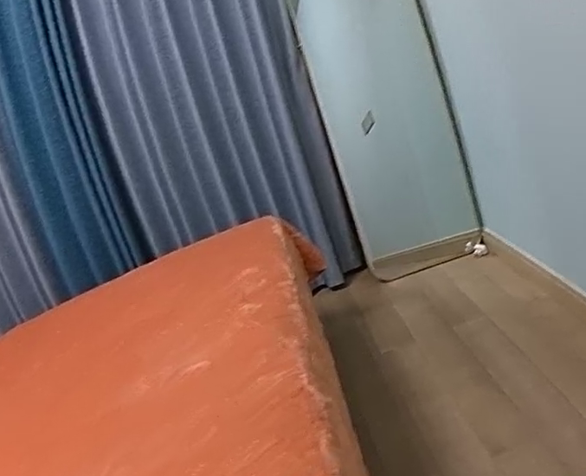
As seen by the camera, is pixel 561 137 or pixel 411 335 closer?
pixel 561 137

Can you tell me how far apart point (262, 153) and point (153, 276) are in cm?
76.9

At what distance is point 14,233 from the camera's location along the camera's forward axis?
205.8cm

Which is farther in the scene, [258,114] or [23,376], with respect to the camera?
[258,114]

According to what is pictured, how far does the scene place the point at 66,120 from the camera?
1.95 metres

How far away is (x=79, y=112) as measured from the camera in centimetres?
194.7

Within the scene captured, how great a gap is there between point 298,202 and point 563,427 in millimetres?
1343

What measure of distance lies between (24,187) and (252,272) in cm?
133.3

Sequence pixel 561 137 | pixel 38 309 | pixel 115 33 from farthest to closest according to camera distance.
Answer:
1. pixel 38 309
2. pixel 115 33
3. pixel 561 137

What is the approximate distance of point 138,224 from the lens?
2121mm

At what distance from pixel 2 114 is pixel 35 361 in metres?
1.17

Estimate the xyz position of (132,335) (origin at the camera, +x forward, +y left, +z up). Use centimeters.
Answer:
(112.3, 35.4, -19.1)

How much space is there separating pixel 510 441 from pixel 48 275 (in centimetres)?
186.3

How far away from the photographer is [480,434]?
113.3cm

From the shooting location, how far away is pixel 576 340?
1326 millimetres

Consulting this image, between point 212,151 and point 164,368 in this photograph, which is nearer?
point 164,368

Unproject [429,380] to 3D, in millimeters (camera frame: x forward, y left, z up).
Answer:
(1410, -375, -391)

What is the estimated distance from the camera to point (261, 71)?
78.70 inches

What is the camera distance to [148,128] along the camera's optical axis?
2.00 m

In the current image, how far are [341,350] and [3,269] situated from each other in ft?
4.93

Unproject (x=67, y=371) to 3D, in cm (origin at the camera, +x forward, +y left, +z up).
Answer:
(108.8, 50.9, -25.7)

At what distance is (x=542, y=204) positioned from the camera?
1.55 meters

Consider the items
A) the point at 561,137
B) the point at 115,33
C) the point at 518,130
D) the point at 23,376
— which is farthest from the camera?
the point at 115,33
